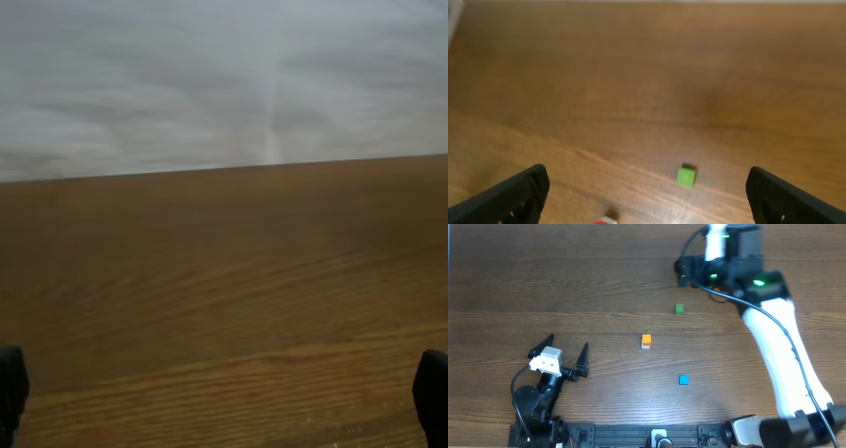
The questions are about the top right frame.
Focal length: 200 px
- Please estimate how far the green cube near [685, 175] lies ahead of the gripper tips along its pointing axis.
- 173 millimeters along the approach axis.
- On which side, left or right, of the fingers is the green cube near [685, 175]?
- Right for the green cube near [685, 175].
